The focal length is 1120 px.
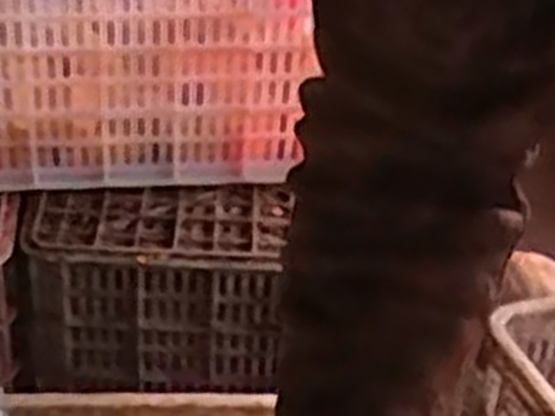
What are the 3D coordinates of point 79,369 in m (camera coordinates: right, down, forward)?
(-0.237, 0.193, 1.329)

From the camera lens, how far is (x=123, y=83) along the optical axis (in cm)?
126.8

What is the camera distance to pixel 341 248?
0.406 m

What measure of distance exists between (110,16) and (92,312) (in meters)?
0.335

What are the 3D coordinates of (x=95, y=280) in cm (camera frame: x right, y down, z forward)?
(-20.3, 8.1, 124.2)

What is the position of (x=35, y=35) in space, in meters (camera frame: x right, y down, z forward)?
(-0.264, -0.189, 1.207)

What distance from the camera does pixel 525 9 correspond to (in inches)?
14.03

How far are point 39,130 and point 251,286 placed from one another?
30.4 centimetres

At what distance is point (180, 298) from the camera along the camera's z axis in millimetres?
1263

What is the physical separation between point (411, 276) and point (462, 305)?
26 millimetres

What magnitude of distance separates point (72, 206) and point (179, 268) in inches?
6.20

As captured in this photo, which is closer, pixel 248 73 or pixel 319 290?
pixel 319 290

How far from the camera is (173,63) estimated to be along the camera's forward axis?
1261mm

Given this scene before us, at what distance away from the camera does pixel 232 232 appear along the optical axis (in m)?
1.288

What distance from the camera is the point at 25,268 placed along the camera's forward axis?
4.170 ft

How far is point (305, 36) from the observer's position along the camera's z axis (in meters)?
1.248

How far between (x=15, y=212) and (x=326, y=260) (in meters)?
0.936

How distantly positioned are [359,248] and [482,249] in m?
0.052

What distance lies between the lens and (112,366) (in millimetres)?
1328

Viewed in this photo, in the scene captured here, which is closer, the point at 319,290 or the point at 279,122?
the point at 319,290
